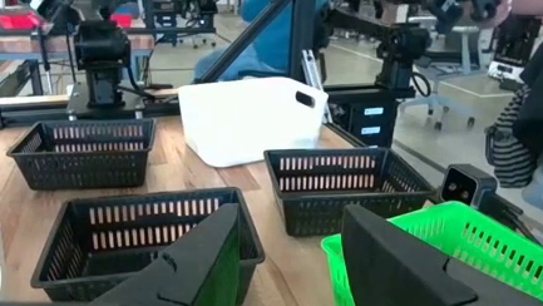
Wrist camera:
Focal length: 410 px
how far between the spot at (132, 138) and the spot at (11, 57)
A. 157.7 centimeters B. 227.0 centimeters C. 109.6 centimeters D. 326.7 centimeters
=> A. 157.7 centimeters
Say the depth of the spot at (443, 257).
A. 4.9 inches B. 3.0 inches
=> B. 3.0 inches
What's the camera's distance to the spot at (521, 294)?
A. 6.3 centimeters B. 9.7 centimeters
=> A. 6.3 centimeters
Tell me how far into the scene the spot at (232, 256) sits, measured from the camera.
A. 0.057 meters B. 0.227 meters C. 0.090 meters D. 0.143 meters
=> C. 0.090 meters
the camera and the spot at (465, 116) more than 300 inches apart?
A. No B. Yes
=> A. No
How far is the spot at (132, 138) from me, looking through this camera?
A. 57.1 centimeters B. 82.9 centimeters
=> A. 57.1 centimeters
